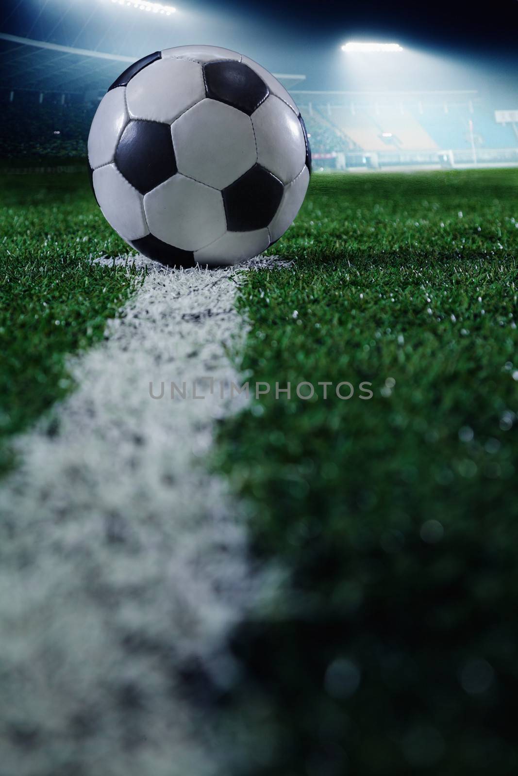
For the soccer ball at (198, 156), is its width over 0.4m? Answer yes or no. no
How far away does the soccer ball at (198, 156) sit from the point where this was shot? Maybe 0.636m.
